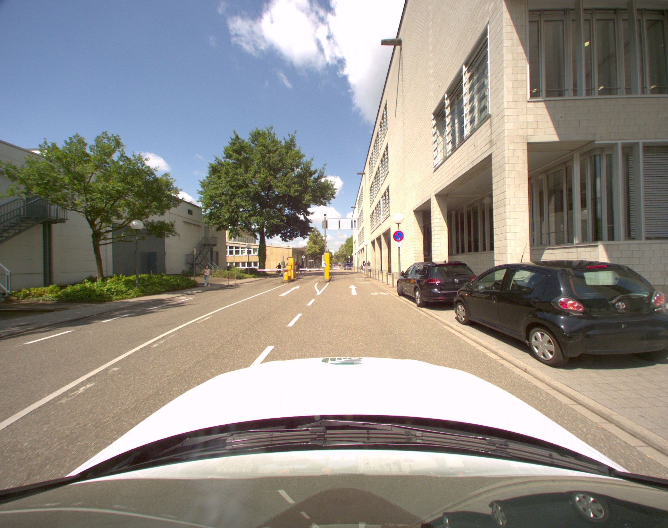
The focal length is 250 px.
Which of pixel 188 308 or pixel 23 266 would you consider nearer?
pixel 188 308

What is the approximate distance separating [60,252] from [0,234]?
3295 mm

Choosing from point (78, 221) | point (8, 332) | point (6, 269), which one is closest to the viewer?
point (8, 332)

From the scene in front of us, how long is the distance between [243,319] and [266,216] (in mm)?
22639

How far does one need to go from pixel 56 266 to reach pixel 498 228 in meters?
23.4

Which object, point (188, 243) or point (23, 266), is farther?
point (188, 243)

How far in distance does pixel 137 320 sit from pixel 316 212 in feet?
84.6

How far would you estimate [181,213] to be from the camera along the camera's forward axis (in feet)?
89.9

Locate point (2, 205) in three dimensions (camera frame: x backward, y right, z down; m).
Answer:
(-12.76, -17.14, -2.86)

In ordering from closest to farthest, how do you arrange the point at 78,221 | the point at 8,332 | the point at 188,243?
the point at 8,332, the point at 78,221, the point at 188,243

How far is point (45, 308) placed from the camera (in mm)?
9508

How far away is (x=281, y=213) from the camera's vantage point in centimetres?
3503

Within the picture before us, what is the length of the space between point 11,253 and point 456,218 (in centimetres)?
2649

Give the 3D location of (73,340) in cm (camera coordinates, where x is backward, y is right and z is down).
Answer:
(-540, -574, 167)

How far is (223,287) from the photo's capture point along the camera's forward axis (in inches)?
710

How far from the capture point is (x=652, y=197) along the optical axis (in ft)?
24.9

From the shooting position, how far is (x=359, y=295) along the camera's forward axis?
11.6m

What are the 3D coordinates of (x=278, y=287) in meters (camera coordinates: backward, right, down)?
(-16.59, -3.97, 1.64)

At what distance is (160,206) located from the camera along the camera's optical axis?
1422 centimetres

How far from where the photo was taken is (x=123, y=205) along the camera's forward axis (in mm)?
16000

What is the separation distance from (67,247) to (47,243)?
81.9 inches

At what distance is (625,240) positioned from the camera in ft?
25.2
